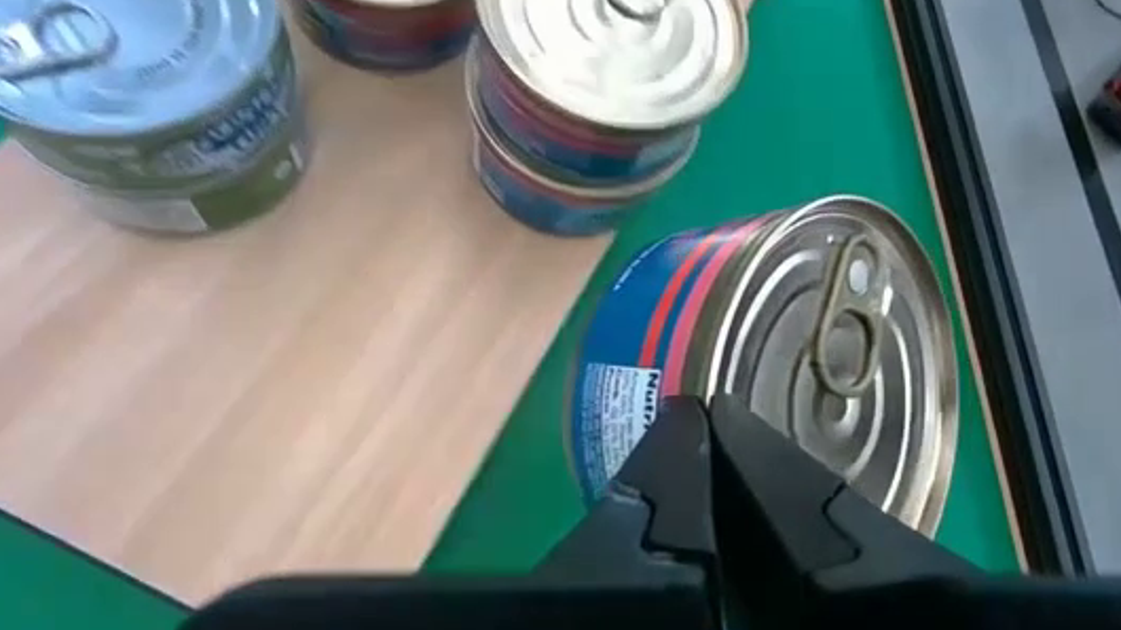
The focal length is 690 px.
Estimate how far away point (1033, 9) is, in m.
1.81
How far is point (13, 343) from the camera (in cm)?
21.7
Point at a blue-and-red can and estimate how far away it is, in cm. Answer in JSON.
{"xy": [779, 309], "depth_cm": 12.8}
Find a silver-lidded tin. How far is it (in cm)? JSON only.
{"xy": [125, 51], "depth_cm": 19.1}
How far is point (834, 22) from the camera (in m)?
0.41
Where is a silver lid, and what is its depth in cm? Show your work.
Position in the image: (614, 24)
Opposite edges: (487, 33), (745, 33)
Size in pixels = 745 - 487 = 258 px
True size ≈ 8.3 cm
Distance from the camera = focal length × true size / size in pixels = 690 × 8.3 / 258 = 22.2 cm
